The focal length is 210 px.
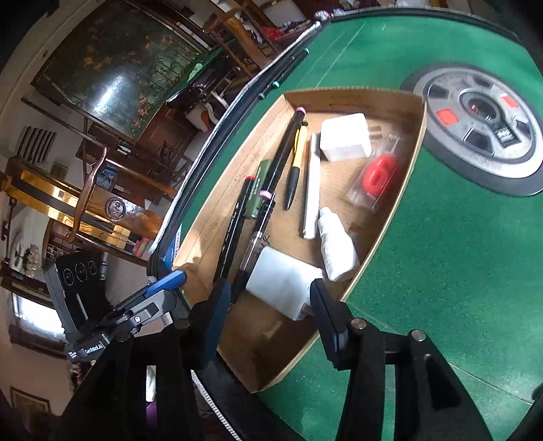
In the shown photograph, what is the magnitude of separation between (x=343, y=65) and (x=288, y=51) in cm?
23.5

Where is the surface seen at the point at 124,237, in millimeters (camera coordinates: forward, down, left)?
(2510, 132, 2149)

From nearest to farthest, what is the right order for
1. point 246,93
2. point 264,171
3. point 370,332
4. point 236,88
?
point 370,332
point 264,171
point 246,93
point 236,88

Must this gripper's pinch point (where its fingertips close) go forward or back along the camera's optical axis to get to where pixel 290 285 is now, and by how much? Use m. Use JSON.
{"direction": "forward", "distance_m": 0.033}

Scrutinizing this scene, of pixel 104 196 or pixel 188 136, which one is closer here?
pixel 104 196

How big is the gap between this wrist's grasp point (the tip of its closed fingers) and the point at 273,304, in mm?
44

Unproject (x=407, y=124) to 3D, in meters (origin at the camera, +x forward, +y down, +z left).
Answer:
(0.162, -0.107, -0.141)

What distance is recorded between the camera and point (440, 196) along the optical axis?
0.449ft

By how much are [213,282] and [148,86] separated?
127.36 inches

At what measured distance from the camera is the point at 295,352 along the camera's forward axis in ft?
0.537

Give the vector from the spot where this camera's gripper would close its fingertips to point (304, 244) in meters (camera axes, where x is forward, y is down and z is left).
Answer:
(0.070, -0.021, -0.031)

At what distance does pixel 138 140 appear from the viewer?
7.253 feet

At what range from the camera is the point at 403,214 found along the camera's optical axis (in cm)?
15.5

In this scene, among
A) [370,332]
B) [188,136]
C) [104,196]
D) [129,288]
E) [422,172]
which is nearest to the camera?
[370,332]

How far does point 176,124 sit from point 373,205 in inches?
119.74

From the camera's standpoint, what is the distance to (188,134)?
2.609 metres

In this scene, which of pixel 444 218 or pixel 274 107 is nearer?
pixel 444 218

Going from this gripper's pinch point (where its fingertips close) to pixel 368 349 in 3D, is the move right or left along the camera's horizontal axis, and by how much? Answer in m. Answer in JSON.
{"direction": "right", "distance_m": 0.033}

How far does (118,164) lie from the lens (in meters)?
0.686

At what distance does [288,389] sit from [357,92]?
0.322m

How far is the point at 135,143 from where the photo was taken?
87.23 inches

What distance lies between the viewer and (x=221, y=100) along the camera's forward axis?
1.673m

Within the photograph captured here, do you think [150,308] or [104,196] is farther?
[104,196]

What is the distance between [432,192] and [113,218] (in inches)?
39.12

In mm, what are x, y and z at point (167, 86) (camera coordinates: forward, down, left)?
(2228, -2057, 1501)

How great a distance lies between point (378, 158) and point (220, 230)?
8.62 inches

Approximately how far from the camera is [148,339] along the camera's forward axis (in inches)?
2.47
